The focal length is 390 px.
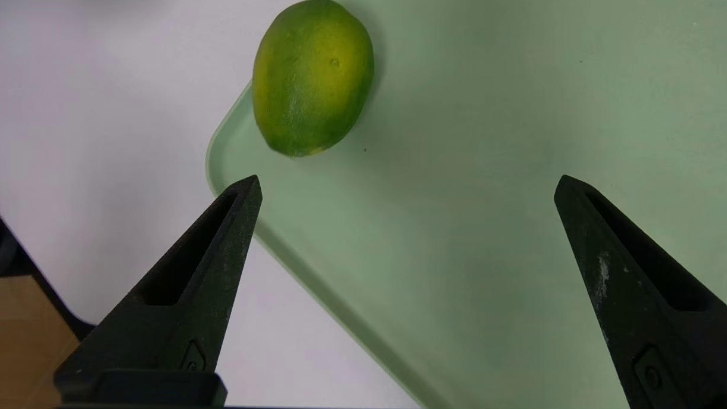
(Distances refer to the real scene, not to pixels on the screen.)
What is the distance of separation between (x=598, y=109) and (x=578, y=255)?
129mm

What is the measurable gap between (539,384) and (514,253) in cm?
6.9

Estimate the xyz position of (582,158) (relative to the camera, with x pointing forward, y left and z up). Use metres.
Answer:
(0.197, -0.114, 0.024)

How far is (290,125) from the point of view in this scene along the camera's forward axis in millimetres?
196

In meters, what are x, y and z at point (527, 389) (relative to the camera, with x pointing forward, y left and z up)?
(0.200, -0.086, -0.098)

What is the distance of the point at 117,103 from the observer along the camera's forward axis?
313 mm

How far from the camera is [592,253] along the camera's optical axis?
9.5 centimetres

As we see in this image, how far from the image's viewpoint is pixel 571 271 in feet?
0.644

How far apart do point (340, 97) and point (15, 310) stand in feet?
5.715

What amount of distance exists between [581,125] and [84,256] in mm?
370

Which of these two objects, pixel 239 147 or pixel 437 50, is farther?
pixel 239 147

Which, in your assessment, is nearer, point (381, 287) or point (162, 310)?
point (162, 310)

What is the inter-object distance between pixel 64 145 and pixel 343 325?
290 millimetres

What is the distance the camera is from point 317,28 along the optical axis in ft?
0.614

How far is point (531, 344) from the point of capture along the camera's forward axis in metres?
0.201

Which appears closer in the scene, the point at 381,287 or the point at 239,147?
the point at 381,287

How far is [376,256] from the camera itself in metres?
0.232

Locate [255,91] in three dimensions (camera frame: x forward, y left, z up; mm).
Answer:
(202, 56, 59)

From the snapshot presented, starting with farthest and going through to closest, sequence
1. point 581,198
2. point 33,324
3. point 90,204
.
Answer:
1. point 33,324
2. point 90,204
3. point 581,198

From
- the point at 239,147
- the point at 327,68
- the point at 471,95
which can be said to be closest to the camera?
the point at 327,68

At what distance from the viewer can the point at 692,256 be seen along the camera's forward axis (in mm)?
179

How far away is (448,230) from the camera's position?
219 millimetres

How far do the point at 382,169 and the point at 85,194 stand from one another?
255mm
